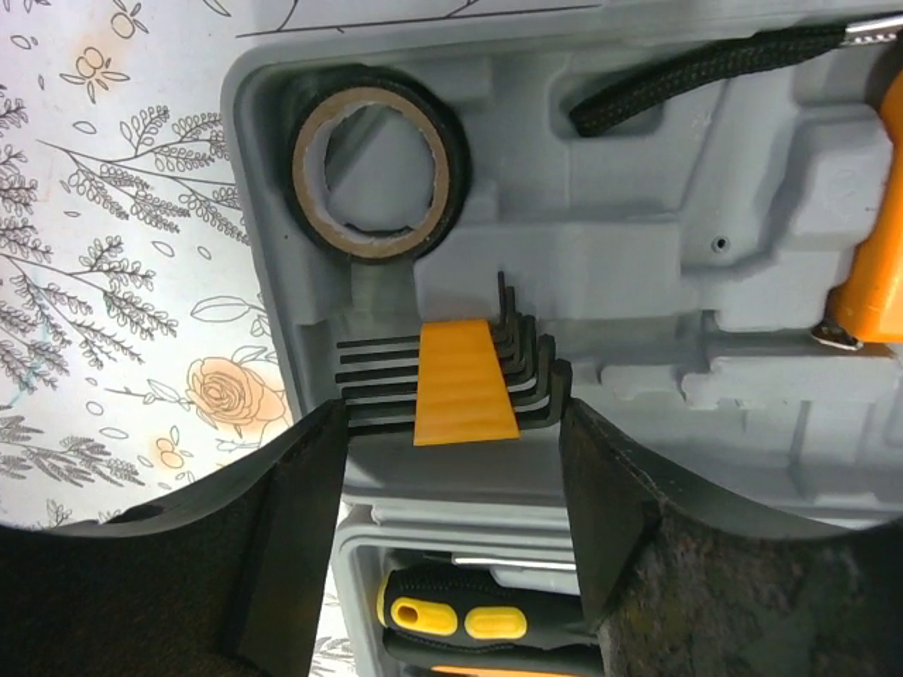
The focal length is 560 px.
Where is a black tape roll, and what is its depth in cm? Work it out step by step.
Pixel: (353, 88)
Edges: (381, 68), (381, 261)
Apparent span = 261 - 68 = 193 px
True span ≈ 4.3 cm
Distance = focal length × true span / apparent span = 560 × 4.3 / 193 = 12.5 cm
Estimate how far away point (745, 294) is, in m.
0.125
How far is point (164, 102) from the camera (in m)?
0.144
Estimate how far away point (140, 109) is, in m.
0.146
